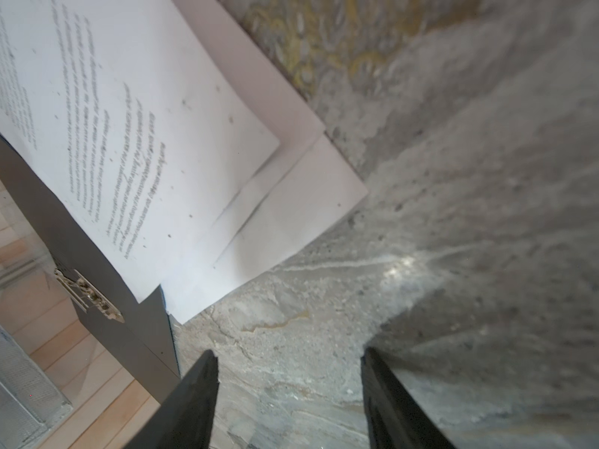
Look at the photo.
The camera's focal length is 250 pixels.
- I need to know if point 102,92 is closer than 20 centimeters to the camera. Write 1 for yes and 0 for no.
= 1
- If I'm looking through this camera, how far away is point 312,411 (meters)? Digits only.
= 0.156
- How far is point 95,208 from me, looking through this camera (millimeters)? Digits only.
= 168
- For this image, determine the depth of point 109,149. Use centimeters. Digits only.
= 11.4
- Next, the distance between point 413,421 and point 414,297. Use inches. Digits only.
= 1.1
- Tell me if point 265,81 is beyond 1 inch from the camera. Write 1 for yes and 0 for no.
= 1
